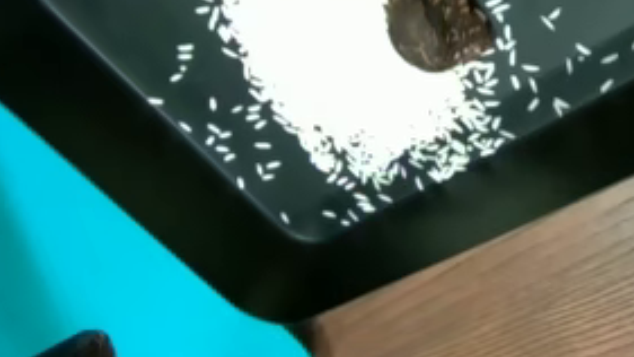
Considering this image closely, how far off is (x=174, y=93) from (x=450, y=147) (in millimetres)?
121

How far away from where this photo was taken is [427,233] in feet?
0.994

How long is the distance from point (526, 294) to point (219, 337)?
18.2 cm

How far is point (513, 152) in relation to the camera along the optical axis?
27.9 cm

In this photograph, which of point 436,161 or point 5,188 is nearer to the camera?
point 436,161

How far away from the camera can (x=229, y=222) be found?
0.349 metres

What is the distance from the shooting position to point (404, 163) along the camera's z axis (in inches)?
12.04

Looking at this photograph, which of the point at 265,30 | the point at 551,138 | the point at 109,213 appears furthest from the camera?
the point at 109,213

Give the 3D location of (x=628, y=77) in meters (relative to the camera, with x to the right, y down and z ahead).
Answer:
(0.109, -0.035, 0.242)

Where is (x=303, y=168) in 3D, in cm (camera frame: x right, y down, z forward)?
(-0.5, -0.5, 32.9)

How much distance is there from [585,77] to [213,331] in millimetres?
266

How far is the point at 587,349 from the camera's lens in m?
0.341

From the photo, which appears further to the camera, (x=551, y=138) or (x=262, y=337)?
(x=262, y=337)

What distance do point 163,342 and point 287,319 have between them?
0.486 ft

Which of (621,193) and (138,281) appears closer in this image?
(621,193)

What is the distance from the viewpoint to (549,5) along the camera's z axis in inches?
9.31

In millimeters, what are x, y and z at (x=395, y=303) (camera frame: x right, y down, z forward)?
(40, 62, 371)

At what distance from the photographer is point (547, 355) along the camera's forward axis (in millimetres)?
354

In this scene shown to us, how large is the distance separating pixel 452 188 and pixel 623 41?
0.097 metres

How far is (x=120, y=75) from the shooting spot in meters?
0.334

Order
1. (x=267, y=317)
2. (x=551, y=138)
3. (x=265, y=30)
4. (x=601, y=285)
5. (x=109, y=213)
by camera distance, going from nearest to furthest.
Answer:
(x=551, y=138)
(x=265, y=30)
(x=601, y=285)
(x=267, y=317)
(x=109, y=213)

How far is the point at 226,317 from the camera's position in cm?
42.2

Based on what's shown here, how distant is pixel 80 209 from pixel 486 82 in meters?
0.233
